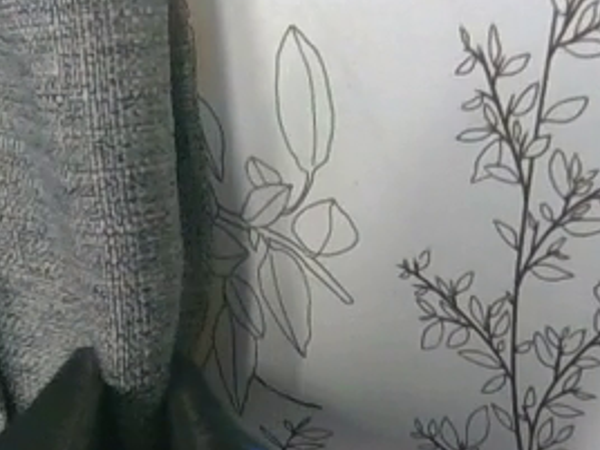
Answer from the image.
Q1. Say how far the surface at x=471, y=43 is from the surface at x=464, y=155. [cm] Reply in plain English.
A1. The straight-line distance between the surface at x=471, y=43 and the surface at x=464, y=155 is 1.5cm.

Q2. Work out how far the surface at x=471, y=43 is from the camera's viewpoint. [cm] Reply in plain English.
A2. The z-distance from the camera to the surface at x=471, y=43 is 11.8cm.

Q3. How far back from the lens is the surface at x=417, y=21 in cm? Reply in plain English.
A3. Looking through the camera, the surface at x=417, y=21 is about 11.9cm away.

Q4. Depth reading at the surface at x=50, y=41 in cm? Reply in plain English.
A4. The range from the camera to the surface at x=50, y=41 is 12.0cm.

Q5. Along the viewing direction, how far away is the surface at x=489, y=415 in cm? Reply in plain English.
A5. The camera is separated from the surface at x=489, y=415 by 13.3cm.

Q6. Is the surface at x=464, y=155 out past 7.2cm from the camera?
A6. yes

Q7. What's the depth to the surface at x=435, y=119 in cm? Reply in plain English.
A7. The surface at x=435, y=119 sits 12.3cm from the camera.

